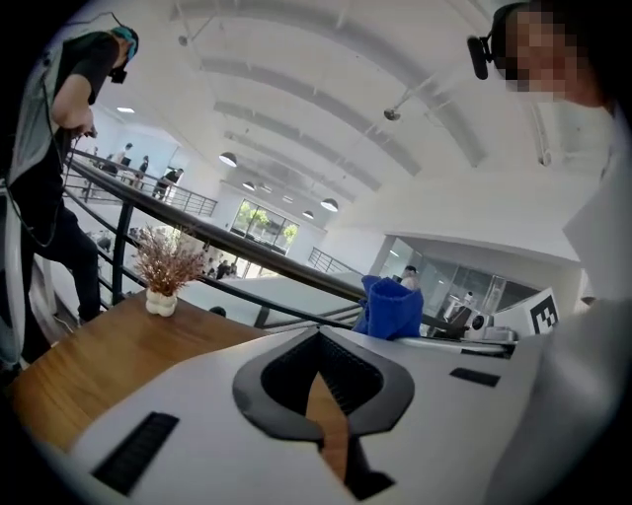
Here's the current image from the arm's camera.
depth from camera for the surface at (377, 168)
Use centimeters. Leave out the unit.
328.7
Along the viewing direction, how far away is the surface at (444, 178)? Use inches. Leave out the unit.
85.5
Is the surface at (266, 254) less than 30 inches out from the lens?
yes
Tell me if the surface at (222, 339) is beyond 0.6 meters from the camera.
no
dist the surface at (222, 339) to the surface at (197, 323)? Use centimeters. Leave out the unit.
10.3
